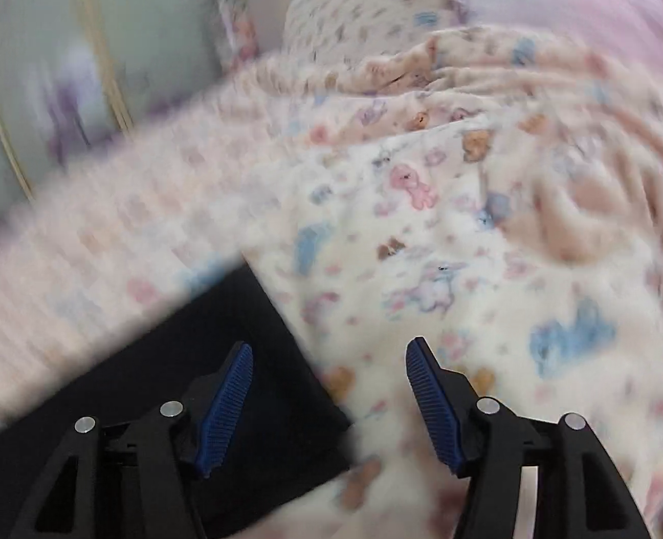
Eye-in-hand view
**Depth reading at pixel (96, 287)?**
248 millimeters

**Guess how far pixel (421, 436) is from the lens.**
114 millimeters

**How far does pixel (389, 36) lie from the point of view of this shot?**
483 millimeters

